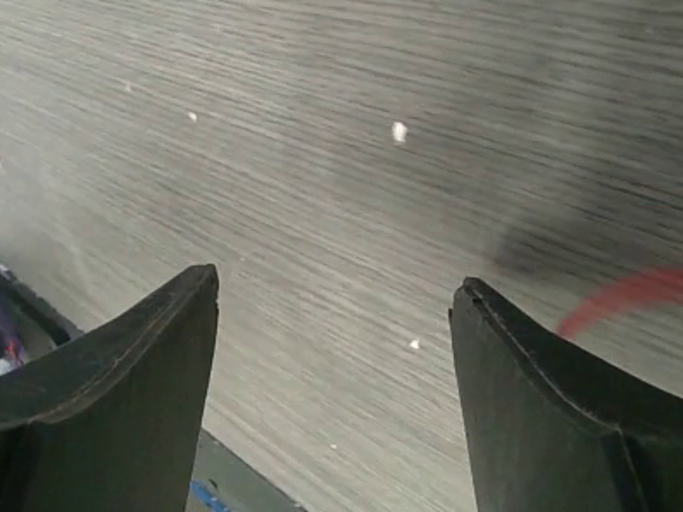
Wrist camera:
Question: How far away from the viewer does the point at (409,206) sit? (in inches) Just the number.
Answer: 6.3

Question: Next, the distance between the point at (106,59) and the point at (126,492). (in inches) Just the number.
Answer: 6.7

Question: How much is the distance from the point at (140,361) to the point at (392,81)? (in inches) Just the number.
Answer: 3.2

